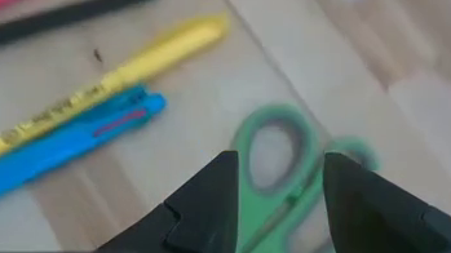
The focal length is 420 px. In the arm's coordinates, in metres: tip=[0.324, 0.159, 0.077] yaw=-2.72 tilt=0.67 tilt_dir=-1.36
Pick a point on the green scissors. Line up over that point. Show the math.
Green scissors: at (277, 207)
Where the gripper would land: (233, 193)
Error right in the picture ~ 0.019 m
Error up in the picture ~ -0.006 m
Picture right, in the arm's axes = (cos(yaw), sin(yaw)) = (cos(-2.72), sin(-2.72)) = (-0.912, -0.409)
Picture up, in the arm's axes = (-sin(yaw), cos(yaw)) = (0.409, -0.912)
Move = error right * picture right + error up * picture up = 0.019 * (-0.912, -0.409) + (-0.006) * (0.409, -0.912) = (-0.020, -0.002) m
Goal = tip + move = (0.324, 0.159) + (-0.020, -0.002) = (0.304, 0.157) m
Distance to move = sqrt((-0.020)**2 + (-0.002)**2) = 0.02010 m
Lined up before the move (within 0.02 m)? 0.02010 >= 0.02, so no
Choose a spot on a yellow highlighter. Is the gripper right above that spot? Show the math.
Yellow highlighter: at (203, 30)
Where the gripper would land: (233, 193)
Error right in the picture ~ -0.016 m
Error up in the picture ~ 0.081 m
Picture right, in the arm's axes = (cos(yaw), sin(yaw)) = (cos(-2.72), sin(-2.72)) = (-0.912, -0.409)
Picture up, in the arm's axes = (-sin(yaw), cos(yaw)) = (0.409, -0.912)
Move = error right * picture right + error up * picture up = -0.016 * (-0.912, -0.409) + 0.081 * (0.409, -0.912) = (0.048, -0.067) m
Goal = tip + move = (0.324, 0.159) + (0.048, -0.067) = (0.372, 0.092) m
Distance to move = sqrt(0.048**2 + (-0.067)**2) = 0.082 m
Lined up (within 0.02 m)? 0.082 >= 0.02, so no
